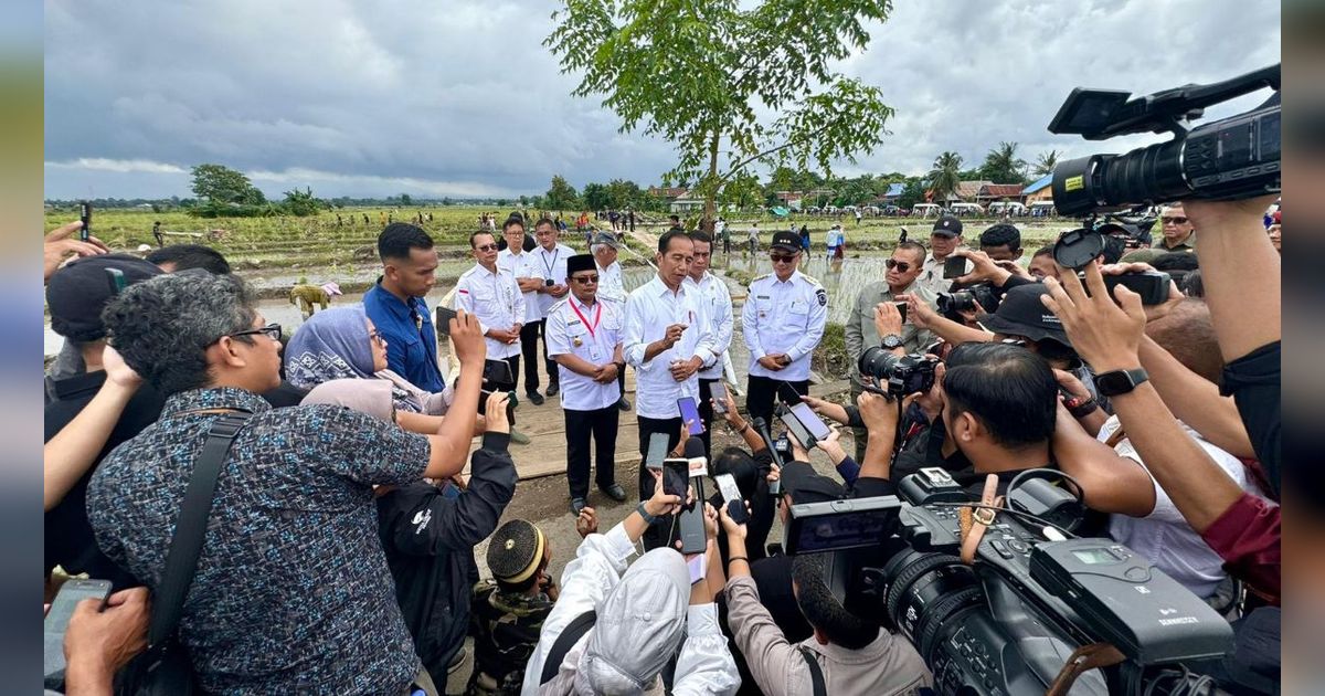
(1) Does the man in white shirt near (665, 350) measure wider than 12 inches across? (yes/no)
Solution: Yes
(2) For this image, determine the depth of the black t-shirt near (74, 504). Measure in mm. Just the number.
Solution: 1258
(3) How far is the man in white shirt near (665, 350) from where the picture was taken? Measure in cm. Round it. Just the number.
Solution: 287
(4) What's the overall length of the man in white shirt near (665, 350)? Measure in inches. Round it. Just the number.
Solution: 58
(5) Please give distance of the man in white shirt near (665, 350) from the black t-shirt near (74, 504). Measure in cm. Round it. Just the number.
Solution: 202
